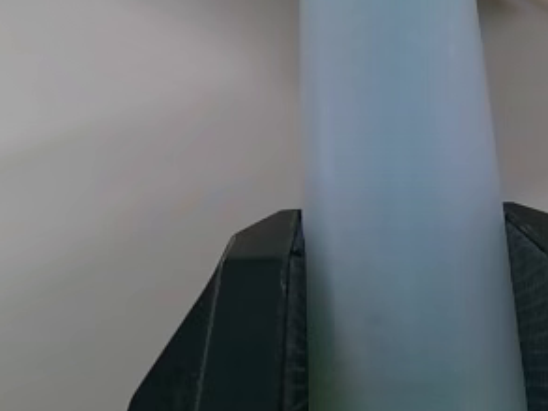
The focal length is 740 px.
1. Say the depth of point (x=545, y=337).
Its depth is about 7.1 cm.
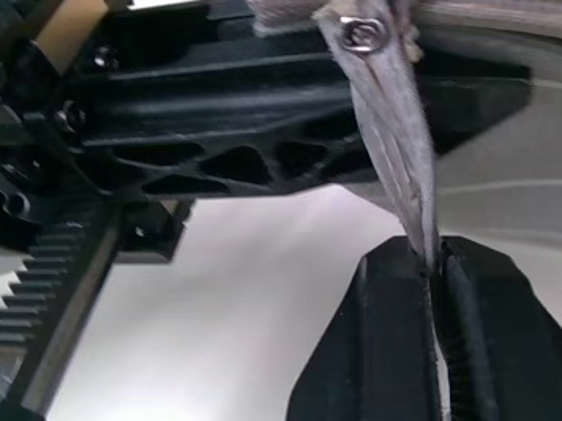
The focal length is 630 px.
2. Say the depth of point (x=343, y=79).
Its depth is about 9.3 cm.
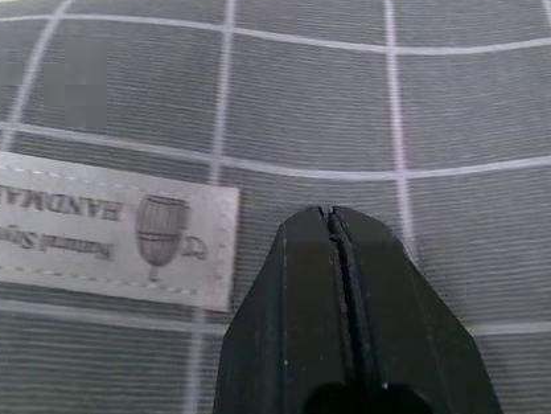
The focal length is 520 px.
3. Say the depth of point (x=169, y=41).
Its depth is about 11.6 cm.
